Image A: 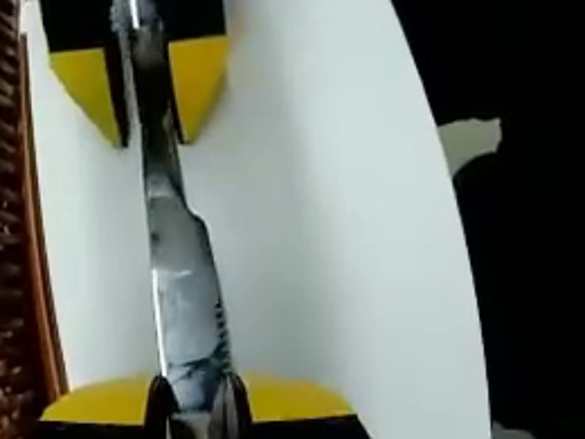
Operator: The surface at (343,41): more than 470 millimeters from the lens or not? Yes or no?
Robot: No.
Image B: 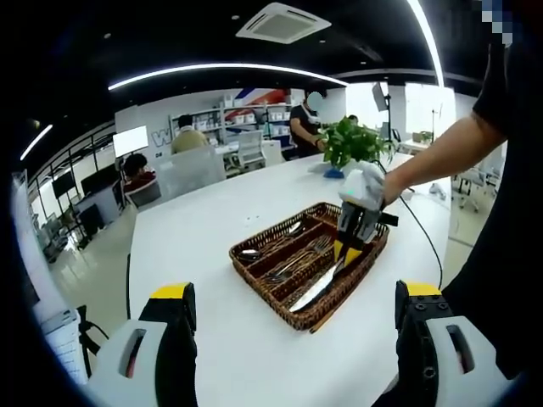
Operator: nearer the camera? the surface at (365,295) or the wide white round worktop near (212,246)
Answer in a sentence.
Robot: Looking at the surface at (365,295) and the wide white round worktop near (212,246), the camera sits closer to the surface at (365,295).
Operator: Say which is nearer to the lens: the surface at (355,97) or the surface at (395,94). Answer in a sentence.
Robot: Of the two, the surface at (355,97) and the surface at (395,94), the one nearest the camera is the surface at (395,94).
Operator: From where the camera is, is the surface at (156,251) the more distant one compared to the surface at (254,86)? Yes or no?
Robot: No.
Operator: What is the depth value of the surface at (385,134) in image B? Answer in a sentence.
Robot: The distance from the camera to the surface at (385,134) in image B is 1929 millimeters.
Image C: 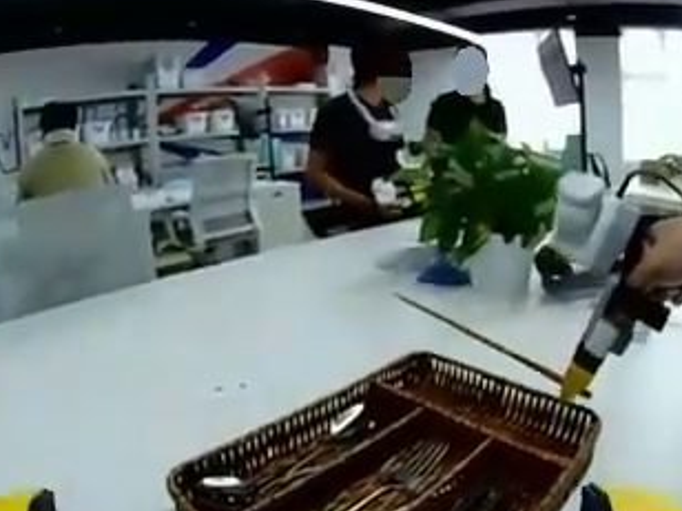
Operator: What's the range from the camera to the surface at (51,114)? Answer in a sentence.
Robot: The surface at (51,114) is at a depth of 1860 millimeters.
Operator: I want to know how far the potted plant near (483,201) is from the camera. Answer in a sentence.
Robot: From the lens, the potted plant near (483,201) is about 838 millimeters away.
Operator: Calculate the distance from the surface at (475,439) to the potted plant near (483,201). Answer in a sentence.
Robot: From the surface at (475,439) to the potted plant near (483,201) it is 524 millimeters.
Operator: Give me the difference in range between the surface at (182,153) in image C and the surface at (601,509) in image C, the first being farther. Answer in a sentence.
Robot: With the surface at (601,509) in image C set to zero depth, the surface at (182,153) in image C sits at 4646 millimeters.
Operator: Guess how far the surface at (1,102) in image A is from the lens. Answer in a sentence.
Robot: Measured from the camera, the surface at (1,102) in image A is 157 millimeters away.
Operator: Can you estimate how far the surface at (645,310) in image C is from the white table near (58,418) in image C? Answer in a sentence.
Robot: Measured in 3D, the distance from the white table near (58,418) in image C to the surface at (645,310) in image C is 664 millimeters.
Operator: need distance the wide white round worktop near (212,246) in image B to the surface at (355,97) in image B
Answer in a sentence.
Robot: The distance separating the wide white round worktop near (212,246) in image B and the surface at (355,97) in image B is roughly 5972 millimeters.
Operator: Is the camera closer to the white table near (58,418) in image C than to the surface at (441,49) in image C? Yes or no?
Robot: Yes.
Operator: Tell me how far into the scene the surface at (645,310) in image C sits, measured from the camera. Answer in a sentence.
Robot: The camera sees the surface at (645,310) in image C at a depth of 336 millimeters.
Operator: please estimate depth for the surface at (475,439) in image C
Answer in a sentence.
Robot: The surface at (475,439) in image C is at a depth of 412 millimeters.
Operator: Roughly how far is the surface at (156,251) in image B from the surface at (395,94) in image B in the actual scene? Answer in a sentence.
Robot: The segment joining the surface at (156,251) in image B and the surface at (395,94) in image B has a length of 6097 millimeters.
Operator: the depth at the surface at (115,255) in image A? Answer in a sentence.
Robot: In camera coordinates, the surface at (115,255) in image A has a depth of 175 millimeters.
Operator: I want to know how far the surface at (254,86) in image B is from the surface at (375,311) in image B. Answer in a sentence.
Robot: The vector from the surface at (254,86) in image B to the surface at (375,311) in image B has a length of 5527 millimeters.
